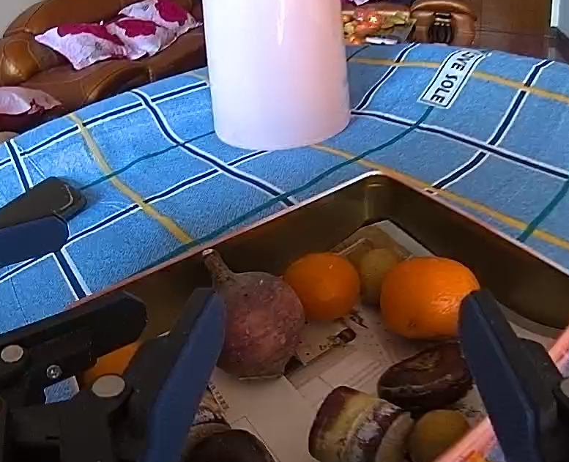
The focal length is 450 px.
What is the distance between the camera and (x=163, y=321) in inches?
9.19

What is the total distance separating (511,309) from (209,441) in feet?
0.535

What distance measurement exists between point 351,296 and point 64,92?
1.988m

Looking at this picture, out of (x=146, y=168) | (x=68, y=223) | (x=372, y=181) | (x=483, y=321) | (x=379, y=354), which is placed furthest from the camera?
(x=146, y=168)

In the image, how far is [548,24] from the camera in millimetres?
3451

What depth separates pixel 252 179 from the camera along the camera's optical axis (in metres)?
0.359

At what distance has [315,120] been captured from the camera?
397 mm

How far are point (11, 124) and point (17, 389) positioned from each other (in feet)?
4.813

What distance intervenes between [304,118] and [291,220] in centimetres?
17.5

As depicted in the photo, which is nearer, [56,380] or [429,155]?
[56,380]

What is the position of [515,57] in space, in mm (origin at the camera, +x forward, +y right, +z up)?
(384, 229, 171)

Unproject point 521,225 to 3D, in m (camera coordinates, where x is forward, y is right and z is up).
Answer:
(0.272, 0.158, 0.001)

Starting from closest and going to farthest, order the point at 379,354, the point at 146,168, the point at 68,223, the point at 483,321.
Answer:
1. the point at 483,321
2. the point at 379,354
3. the point at 68,223
4. the point at 146,168

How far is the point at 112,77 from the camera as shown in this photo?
75.61 inches

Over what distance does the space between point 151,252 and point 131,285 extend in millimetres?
85

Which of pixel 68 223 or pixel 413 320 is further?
pixel 68 223

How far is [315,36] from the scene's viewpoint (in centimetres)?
35.9

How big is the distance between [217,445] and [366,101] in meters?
0.388

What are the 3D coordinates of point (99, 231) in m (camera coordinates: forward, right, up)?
(0.319, -0.139, -0.003)

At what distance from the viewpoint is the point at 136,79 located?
2.073m

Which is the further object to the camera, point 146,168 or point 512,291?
point 146,168

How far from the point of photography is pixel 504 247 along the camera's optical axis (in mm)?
200

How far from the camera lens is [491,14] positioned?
358.4 cm
